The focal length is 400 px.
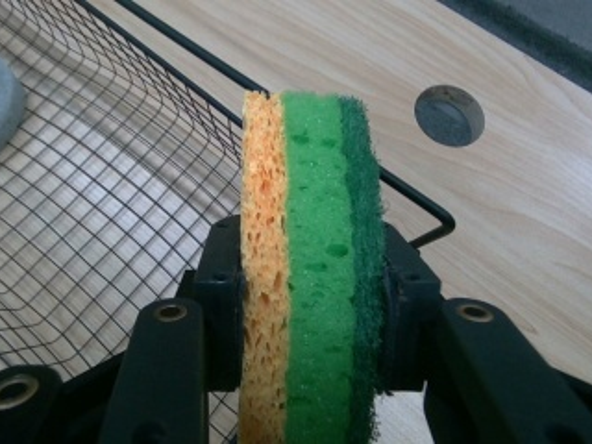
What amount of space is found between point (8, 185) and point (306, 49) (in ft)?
0.705

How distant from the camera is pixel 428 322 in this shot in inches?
3.02

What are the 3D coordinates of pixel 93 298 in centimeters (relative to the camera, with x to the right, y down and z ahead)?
(-11.2, 4.3, 21.5)

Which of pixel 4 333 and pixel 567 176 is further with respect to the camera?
pixel 567 176

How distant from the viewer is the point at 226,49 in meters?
0.279

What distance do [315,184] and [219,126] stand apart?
196 millimetres

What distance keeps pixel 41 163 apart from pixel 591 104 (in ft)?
1.236

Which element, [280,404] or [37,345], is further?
[37,345]

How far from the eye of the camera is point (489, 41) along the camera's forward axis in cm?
31.0

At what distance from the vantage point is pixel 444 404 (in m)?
0.071

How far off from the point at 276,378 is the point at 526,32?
4.240 feet

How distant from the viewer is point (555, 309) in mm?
251

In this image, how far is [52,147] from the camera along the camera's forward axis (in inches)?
9.43

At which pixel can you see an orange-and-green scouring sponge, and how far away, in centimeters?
(309, 269), 7.6 centimeters

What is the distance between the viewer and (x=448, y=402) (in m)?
0.070

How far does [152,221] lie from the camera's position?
0.233 meters

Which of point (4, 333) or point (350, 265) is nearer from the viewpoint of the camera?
point (350, 265)

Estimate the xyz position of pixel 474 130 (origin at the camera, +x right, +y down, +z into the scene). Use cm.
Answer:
(12.4, -6.4, 29.1)
